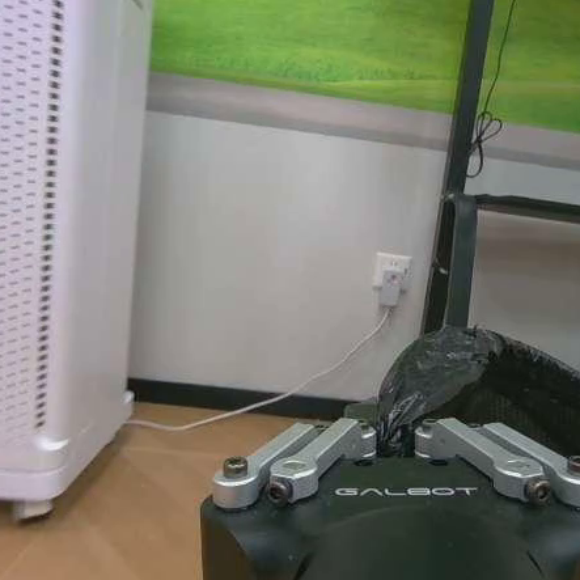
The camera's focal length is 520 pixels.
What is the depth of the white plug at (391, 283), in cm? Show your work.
Real span ≈ 8.8 cm
Edges: (388, 307), (394, 270)
Apparent span = √((394 - 388)² + (307 - 270)²) = 37 px
Depth = focal length · real span / apparent span = 520 · 8.8 / 37 = 123.7 cm
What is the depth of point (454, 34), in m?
1.18
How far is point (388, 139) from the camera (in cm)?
120.8
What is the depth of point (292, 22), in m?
1.15
